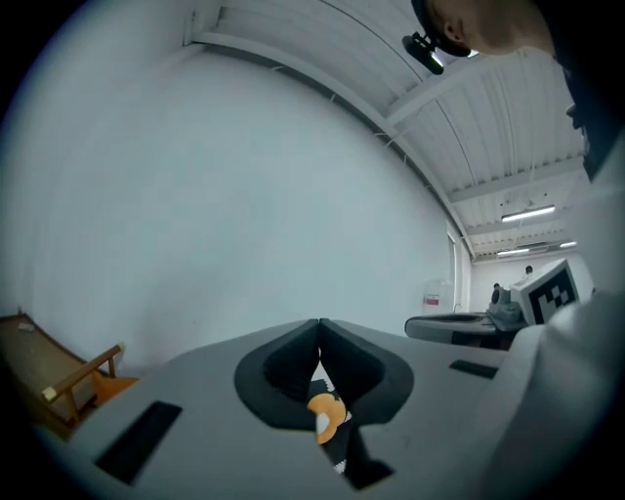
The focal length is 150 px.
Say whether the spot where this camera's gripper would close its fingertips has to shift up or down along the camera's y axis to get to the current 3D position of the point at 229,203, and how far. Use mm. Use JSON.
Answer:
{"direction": "up", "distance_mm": 242}

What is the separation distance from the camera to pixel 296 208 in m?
0.721

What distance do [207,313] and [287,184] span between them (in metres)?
0.689

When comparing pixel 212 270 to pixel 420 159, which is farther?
pixel 420 159

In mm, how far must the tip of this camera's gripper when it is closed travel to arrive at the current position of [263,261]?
546

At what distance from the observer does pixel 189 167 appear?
0.476m

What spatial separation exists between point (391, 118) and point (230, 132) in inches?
56.09

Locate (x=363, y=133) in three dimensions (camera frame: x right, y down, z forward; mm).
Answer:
(467, -1105, 1168)

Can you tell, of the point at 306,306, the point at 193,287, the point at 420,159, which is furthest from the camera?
the point at 420,159

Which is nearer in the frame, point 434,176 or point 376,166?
point 376,166

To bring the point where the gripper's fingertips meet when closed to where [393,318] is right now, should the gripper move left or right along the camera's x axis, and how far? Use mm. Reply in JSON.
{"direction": "right", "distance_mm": 599}

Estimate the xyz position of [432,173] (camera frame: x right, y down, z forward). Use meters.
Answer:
(1.712, -1.094, 1.683)

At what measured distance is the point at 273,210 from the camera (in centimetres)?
66.0

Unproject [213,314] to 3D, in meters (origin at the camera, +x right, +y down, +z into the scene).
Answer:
(-0.391, 0.259, 0.471)

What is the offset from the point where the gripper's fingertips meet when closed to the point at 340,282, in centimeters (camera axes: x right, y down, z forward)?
(13.2, 14.0, 68.6)

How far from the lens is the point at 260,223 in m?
0.621

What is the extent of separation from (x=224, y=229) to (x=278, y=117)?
31.07 inches

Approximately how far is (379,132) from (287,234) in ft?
5.162

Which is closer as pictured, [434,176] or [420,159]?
[420,159]

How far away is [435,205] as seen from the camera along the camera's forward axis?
1.889 m

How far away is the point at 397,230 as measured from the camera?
1172mm

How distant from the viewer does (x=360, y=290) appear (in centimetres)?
86.7

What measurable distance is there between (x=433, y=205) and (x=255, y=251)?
2472 mm

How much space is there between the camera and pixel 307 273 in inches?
27.69

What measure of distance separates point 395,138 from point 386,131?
144 mm

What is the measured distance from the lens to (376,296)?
0.934m

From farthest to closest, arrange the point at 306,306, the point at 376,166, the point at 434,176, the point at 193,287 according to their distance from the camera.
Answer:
the point at 434,176, the point at 376,166, the point at 306,306, the point at 193,287
